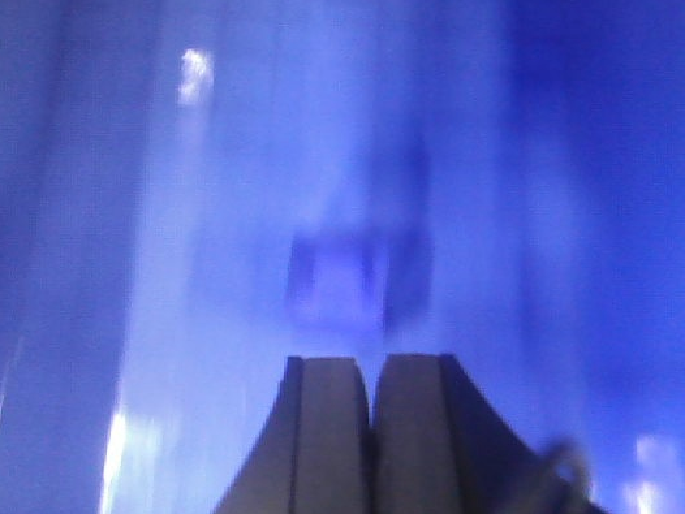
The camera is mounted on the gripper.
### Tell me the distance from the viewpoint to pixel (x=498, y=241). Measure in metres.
0.330 metres

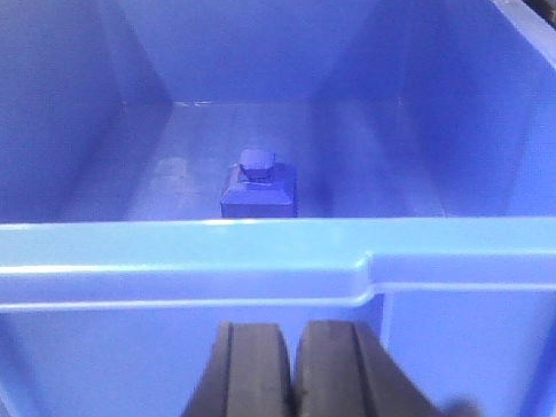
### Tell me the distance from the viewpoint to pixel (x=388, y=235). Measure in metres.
0.165 metres

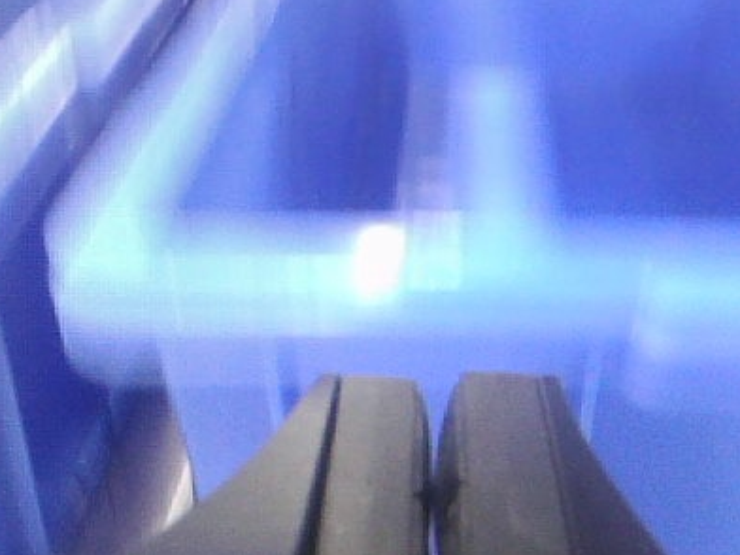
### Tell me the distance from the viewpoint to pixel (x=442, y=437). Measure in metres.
0.104 metres

